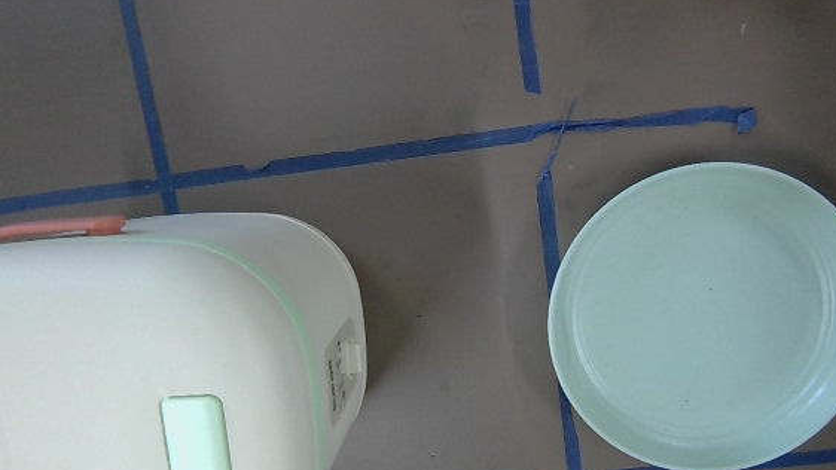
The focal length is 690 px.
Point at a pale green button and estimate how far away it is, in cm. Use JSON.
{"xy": [194, 418], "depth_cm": 28.2}
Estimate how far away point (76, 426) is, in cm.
28.4
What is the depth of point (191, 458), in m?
0.29
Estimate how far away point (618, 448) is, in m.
0.44
